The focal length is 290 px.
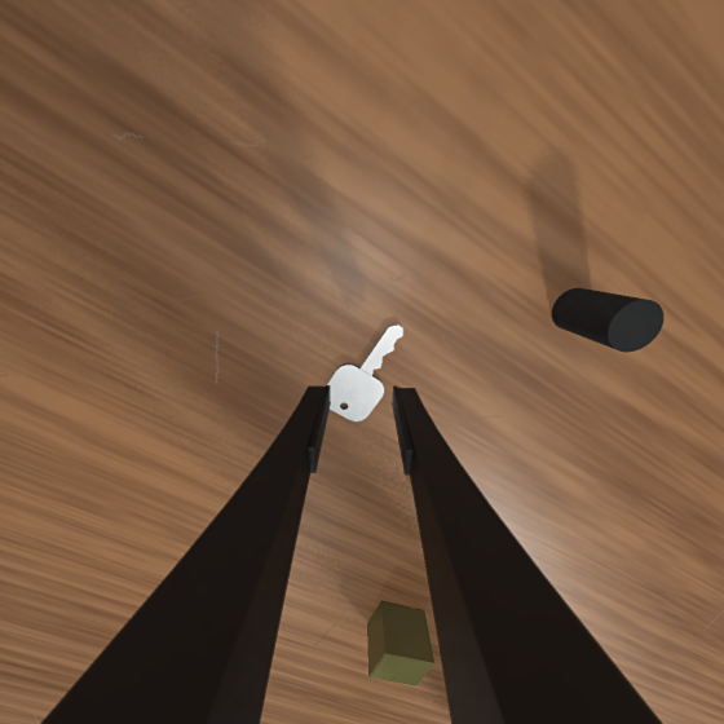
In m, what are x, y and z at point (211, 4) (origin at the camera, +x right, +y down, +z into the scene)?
(-0.048, -0.114, 0.093)

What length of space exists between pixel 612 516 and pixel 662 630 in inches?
5.45

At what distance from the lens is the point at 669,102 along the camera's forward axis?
105mm

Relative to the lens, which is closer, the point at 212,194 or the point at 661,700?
the point at 212,194

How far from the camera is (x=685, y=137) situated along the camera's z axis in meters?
0.109

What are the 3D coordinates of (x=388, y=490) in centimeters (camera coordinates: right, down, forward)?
(1.5, 7.3, 16.6)

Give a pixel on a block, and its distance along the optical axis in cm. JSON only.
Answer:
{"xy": [398, 644], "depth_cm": 18.1}

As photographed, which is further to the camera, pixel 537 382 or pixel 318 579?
pixel 318 579

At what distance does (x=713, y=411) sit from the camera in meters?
0.152

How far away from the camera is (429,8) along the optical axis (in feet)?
0.311

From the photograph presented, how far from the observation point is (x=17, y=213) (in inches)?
4.46

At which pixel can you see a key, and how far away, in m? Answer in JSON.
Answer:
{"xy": [361, 380], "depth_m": 0.138}

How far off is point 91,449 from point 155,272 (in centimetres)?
10.4

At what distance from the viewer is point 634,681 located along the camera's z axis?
0.807 feet

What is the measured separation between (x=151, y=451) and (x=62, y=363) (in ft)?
0.187

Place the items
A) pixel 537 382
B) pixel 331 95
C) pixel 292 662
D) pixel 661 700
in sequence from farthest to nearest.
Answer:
pixel 661 700, pixel 292 662, pixel 537 382, pixel 331 95

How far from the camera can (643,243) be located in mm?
122

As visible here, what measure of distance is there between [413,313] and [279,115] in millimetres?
88

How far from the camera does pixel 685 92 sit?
10.4 centimetres

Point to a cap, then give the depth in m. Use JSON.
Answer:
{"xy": [609, 318], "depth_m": 0.101}
